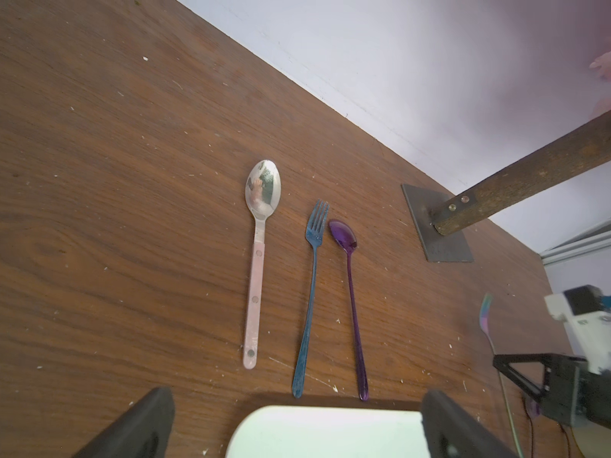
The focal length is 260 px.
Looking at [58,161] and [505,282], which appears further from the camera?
[505,282]

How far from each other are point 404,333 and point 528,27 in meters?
0.453

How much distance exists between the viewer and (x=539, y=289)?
680 mm

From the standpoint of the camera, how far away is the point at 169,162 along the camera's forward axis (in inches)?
11.27

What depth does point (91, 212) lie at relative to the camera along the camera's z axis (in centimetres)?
22.3

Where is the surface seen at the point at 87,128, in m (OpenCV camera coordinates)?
(-0.220, -0.094, 0.257)

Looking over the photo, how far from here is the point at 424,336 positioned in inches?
14.72

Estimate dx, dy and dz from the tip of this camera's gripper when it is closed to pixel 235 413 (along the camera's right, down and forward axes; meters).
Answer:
(-0.056, 0.090, 0.116)

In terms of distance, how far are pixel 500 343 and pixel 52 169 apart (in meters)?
0.675

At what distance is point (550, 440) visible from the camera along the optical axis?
40.7cm

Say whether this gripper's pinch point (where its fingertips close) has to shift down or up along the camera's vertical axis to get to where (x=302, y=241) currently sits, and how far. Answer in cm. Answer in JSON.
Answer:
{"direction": "up", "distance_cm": 4.0}

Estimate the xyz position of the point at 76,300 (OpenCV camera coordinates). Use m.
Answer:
(-0.178, 0.052, 0.188)

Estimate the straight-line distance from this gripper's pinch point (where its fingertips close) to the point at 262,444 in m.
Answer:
0.159

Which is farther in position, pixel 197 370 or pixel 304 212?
pixel 304 212

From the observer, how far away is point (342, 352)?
11.50 inches

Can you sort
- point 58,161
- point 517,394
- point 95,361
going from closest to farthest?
point 95,361 → point 58,161 → point 517,394

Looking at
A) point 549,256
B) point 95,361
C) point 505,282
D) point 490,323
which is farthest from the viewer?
point 549,256

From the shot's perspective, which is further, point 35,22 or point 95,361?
point 35,22

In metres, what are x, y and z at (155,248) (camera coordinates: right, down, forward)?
(-0.142, 0.018, 0.236)

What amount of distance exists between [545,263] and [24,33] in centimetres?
118.0

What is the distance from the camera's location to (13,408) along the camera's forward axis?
0.146 metres

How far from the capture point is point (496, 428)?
0.360 meters

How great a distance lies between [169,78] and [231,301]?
29.0cm

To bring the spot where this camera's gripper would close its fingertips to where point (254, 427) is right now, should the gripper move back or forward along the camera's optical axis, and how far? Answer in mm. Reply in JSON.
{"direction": "forward", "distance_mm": 112}

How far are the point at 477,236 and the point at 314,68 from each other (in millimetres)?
500

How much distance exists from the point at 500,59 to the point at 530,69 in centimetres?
5.5

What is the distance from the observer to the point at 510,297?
0.572 m
